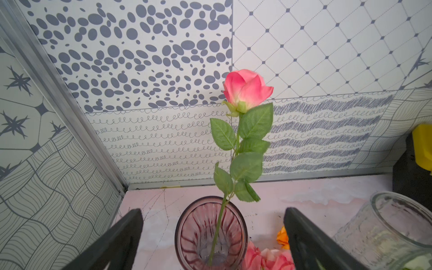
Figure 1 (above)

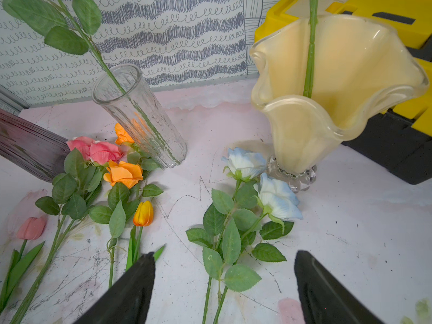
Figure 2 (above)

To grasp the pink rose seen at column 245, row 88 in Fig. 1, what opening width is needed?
about 5.6 centimeters

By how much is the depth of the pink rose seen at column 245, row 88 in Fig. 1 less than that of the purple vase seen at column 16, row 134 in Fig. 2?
14.9 centimeters

